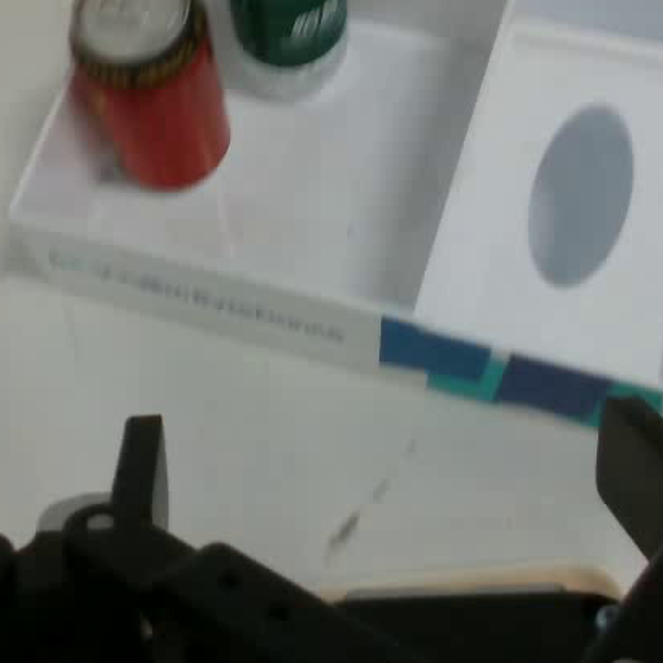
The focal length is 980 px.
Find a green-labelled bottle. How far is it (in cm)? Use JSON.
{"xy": [281, 7], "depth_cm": 44.9}
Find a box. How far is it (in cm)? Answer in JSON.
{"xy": [235, 299], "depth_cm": 45.2}
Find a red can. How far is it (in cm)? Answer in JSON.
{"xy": [149, 76], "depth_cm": 42.0}
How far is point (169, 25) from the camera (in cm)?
41.7
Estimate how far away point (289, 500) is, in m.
0.466
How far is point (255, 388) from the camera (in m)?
0.488
